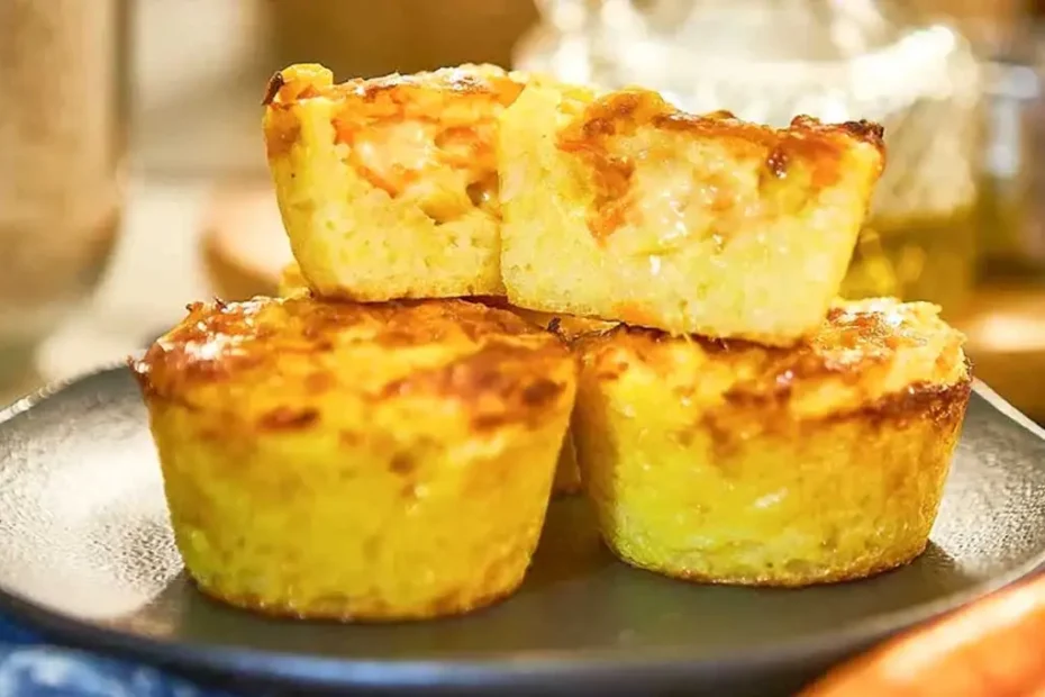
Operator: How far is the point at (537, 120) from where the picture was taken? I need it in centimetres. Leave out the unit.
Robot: 38.8
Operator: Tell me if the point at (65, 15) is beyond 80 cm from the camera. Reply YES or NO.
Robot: NO
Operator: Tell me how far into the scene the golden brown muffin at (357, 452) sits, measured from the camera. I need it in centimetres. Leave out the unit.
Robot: 35.6
